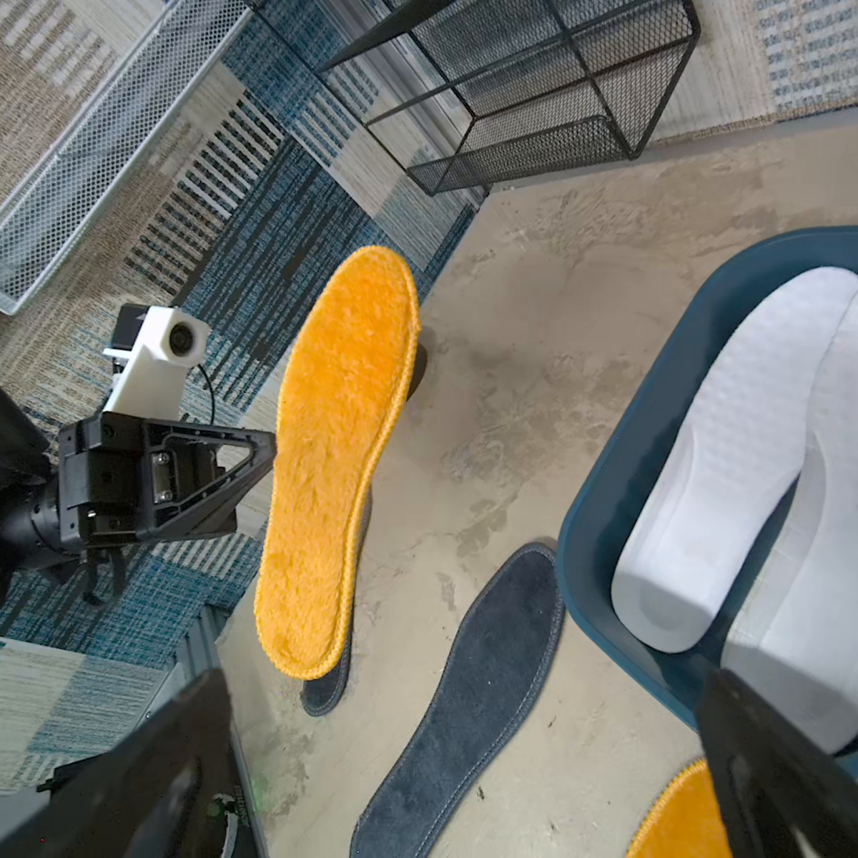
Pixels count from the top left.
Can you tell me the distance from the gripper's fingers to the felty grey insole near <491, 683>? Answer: 275 millimetres
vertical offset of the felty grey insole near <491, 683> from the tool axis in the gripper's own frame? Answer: down 218 millimetres
